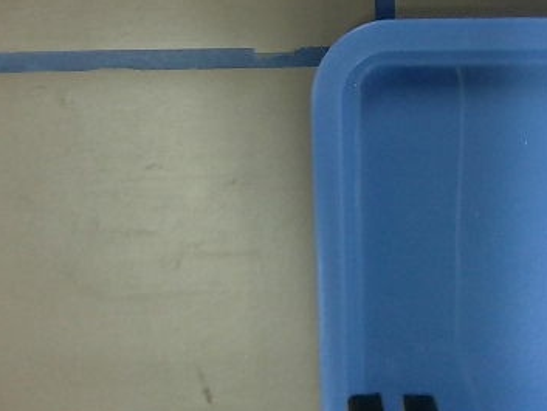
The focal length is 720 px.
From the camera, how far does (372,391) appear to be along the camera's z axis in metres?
0.41

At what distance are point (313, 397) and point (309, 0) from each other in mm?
222

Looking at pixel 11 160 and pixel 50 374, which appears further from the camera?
pixel 50 374

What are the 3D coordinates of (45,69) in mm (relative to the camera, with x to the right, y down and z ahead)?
(-111, -67, 362)

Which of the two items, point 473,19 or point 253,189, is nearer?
point 473,19

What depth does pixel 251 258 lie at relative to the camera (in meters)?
0.39

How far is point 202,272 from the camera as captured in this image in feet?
1.30

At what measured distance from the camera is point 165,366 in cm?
41.6

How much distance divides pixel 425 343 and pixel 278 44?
0.18 metres

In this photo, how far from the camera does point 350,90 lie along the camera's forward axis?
341 millimetres

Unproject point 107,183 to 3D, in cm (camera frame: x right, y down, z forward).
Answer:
(-8.5, -1.1, 38.1)

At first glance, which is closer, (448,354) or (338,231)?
(338,231)

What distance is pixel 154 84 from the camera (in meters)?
0.36

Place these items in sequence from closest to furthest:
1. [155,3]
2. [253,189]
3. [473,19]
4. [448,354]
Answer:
[473,19]
[155,3]
[253,189]
[448,354]

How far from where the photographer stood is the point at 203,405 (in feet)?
1.39

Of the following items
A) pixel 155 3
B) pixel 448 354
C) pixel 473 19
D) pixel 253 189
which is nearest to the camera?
pixel 473 19

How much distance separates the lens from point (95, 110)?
14.49 inches

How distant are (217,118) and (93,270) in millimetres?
109

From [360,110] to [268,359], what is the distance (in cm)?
15.2

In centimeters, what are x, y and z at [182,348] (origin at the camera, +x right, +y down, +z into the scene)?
(-5.1, 8.0, 41.2)

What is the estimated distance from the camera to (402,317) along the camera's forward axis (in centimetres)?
39.7

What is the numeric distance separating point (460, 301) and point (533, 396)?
7.7cm

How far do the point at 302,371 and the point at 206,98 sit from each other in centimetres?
16.4
